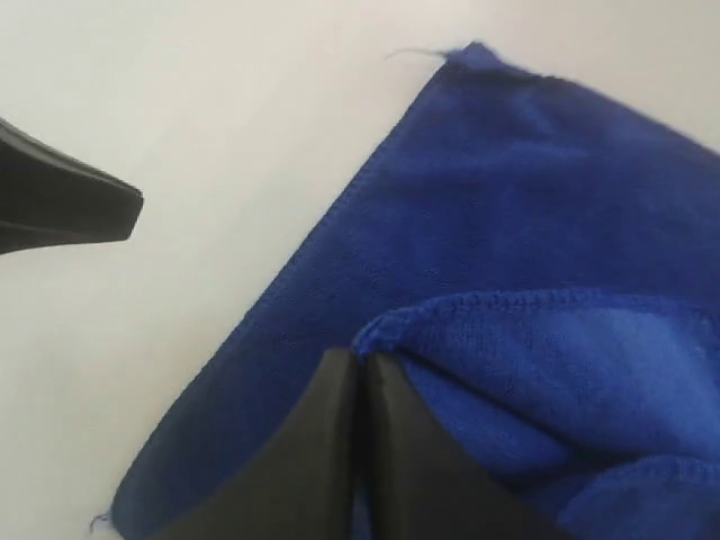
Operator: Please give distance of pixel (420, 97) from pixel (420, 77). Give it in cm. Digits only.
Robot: 1.0
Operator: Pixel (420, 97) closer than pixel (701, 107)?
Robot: No.
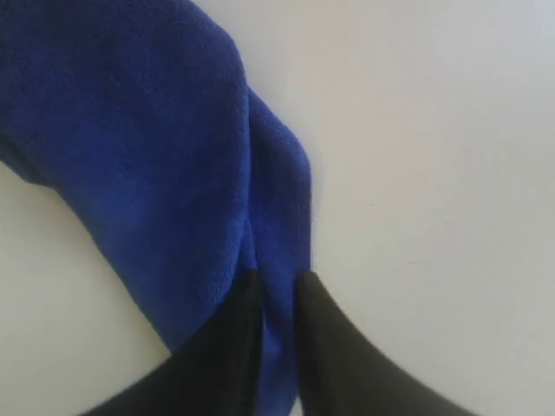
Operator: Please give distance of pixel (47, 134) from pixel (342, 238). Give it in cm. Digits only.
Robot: 15.0
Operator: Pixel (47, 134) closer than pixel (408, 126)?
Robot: Yes.
